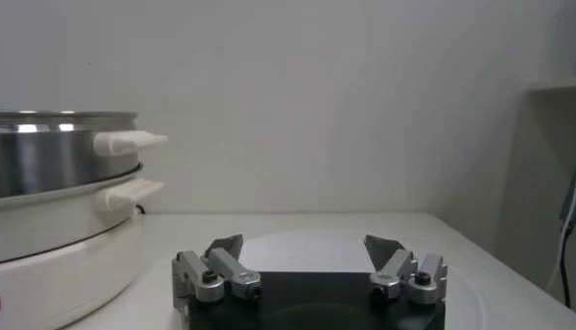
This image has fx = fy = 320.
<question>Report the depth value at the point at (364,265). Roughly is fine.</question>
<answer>472 mm</answer>
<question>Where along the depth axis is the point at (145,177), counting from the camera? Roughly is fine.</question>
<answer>702 mm</answer>
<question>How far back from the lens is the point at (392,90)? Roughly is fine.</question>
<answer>676 mm</answer>
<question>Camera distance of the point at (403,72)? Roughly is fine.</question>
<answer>670 mm</answer>
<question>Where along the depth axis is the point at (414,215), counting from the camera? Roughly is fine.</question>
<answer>702 mm</answer>
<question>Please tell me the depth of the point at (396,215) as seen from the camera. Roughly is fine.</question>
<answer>702 mm</answer>
